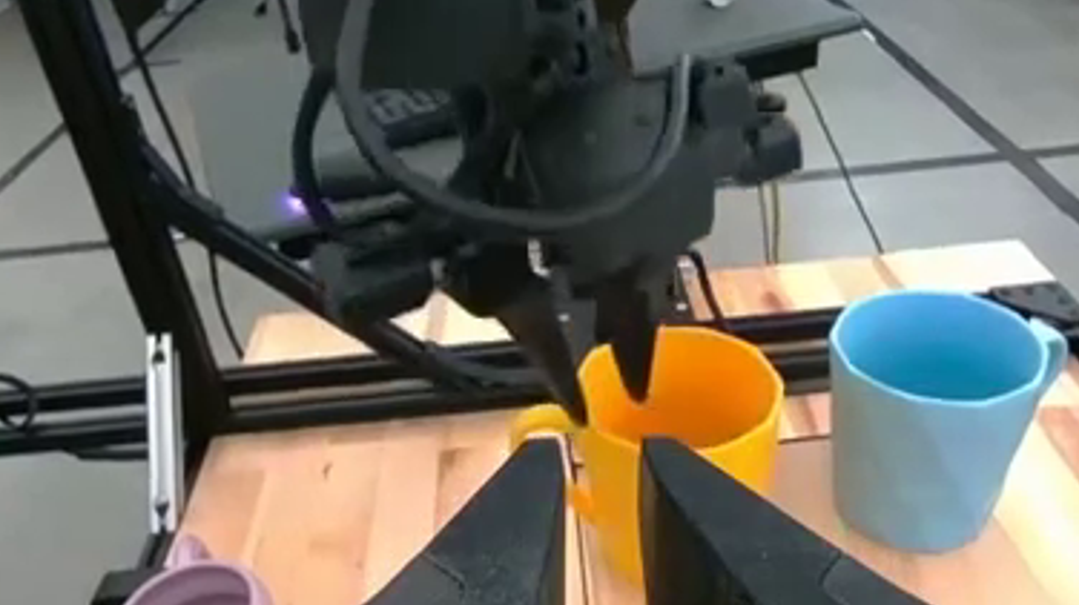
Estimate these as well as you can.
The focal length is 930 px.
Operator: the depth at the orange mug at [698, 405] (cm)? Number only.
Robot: 44.3
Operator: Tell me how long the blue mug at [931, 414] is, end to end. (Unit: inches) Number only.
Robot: 4.8
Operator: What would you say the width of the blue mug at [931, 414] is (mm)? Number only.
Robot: 86
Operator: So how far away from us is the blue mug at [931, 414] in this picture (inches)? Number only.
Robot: 14.9
